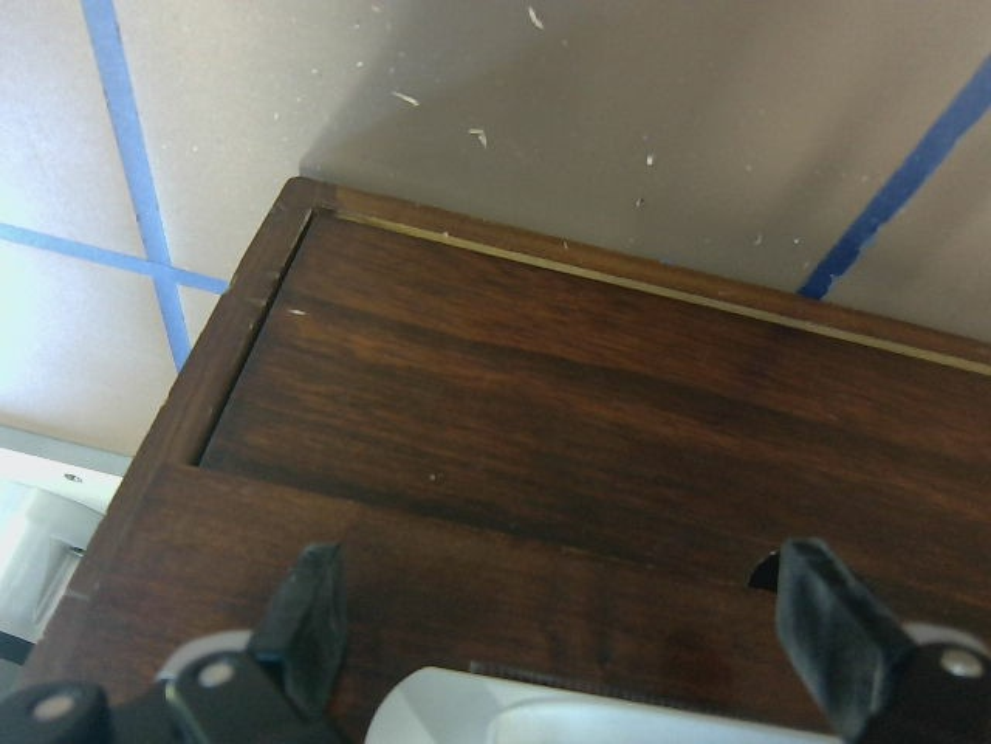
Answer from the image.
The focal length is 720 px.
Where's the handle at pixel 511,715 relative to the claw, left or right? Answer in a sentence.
In the photo, the handle at pixel 511,715 is found to the left of the gripper.
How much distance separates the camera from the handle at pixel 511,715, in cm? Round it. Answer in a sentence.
In camera coordinates, the handle at pixel 511,715 has a depth of 14 cm.
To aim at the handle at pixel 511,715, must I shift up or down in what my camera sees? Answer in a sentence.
To face the handle at pixel 511,715 head-on, the arm should shift in its camera frame down.
